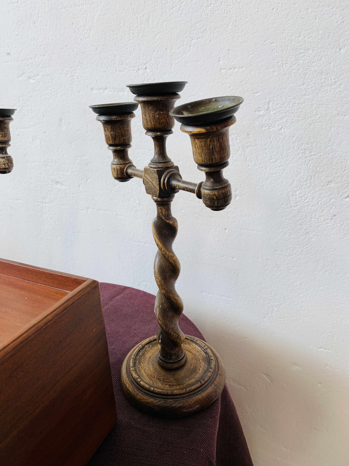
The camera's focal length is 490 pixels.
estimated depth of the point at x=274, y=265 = 0.704m.
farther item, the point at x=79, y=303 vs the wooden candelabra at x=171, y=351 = The wooden candelabra at x=171, y=351.
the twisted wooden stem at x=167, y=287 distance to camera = 0.538m.
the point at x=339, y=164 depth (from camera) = 0.614m.
